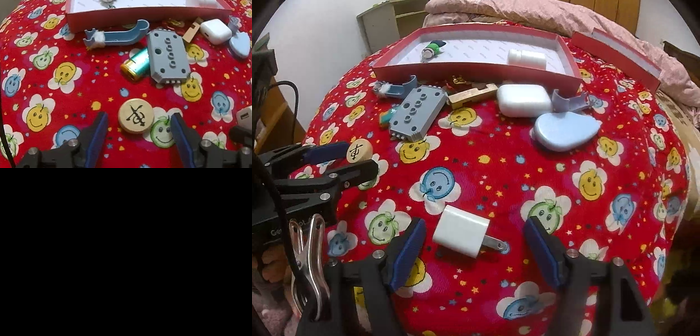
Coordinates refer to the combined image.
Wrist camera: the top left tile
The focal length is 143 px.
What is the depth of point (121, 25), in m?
0.182
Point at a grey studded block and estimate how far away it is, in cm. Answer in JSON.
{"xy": [168, 57], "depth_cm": 14.5}
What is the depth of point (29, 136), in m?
0.100
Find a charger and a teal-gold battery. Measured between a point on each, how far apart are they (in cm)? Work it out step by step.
Charger: pixel (251, 115), depth ≈ 11.0 cm
Teal-gold battery: pixel (137, 66), depth ≈ 14.3 cm
Gap across the image ≈ 13.0 cm
Depth gap = 14.3 - 11.0 = 3.3 cm
Distance = √(gap across the image² + depth gap²) = √(13.0² + 3.3²) = 13.4 cm
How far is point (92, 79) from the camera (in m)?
0.141
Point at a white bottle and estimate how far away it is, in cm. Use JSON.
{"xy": [201, 0], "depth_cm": 18.4}
